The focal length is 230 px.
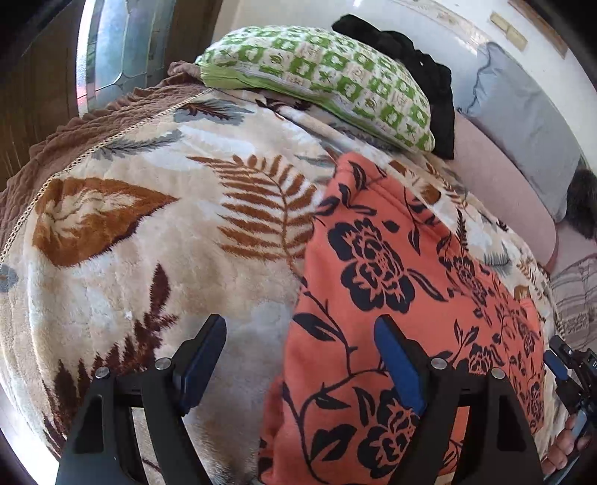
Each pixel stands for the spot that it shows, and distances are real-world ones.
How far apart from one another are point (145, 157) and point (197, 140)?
2.91 inches

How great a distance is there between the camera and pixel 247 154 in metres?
0.254

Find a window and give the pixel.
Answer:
(111, 49)

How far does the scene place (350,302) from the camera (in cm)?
13.7

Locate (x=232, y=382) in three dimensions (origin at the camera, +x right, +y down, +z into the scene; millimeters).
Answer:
(-37, 71, 111)

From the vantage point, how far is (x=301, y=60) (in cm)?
29.7

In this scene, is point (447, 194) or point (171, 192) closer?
point (171, 192)

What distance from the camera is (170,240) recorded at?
0.143 metres

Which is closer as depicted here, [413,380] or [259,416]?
[413,380]

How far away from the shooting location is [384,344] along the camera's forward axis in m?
0.098

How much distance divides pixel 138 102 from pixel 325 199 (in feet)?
1.347

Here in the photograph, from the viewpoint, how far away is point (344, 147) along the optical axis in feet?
1.114

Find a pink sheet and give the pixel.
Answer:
(500, 175)

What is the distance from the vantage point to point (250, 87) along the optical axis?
1.170 feet

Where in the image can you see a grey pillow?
(522, 119)

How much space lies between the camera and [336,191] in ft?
0.569

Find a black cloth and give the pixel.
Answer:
(421, 75)

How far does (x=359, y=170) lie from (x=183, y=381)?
0.626 ft

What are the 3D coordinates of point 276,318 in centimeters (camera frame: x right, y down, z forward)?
(-1.4, 4.0, 14.4)

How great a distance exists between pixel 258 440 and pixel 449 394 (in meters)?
0.100

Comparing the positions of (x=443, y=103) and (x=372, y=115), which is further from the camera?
(x=443, y=103)
